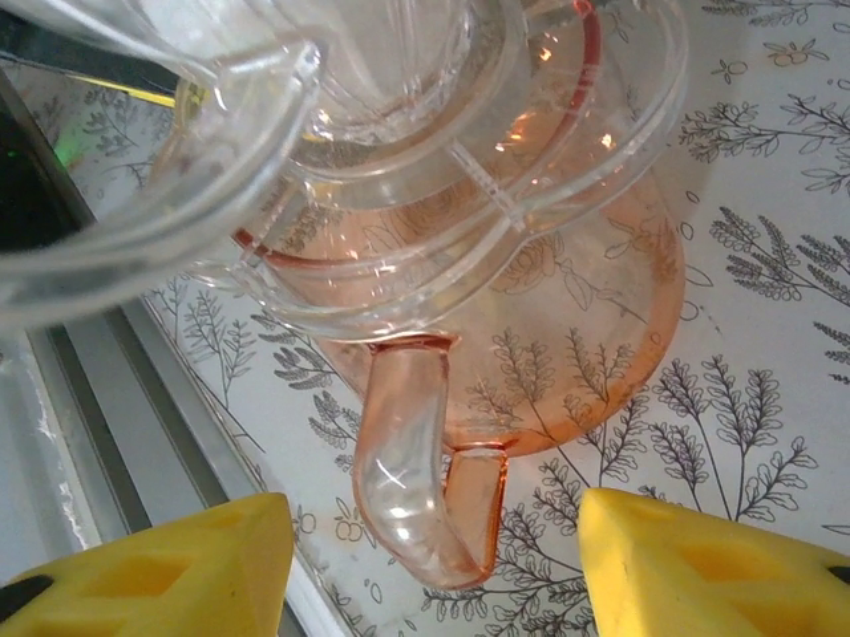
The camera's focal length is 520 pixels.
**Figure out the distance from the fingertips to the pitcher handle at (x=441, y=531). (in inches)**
0.5

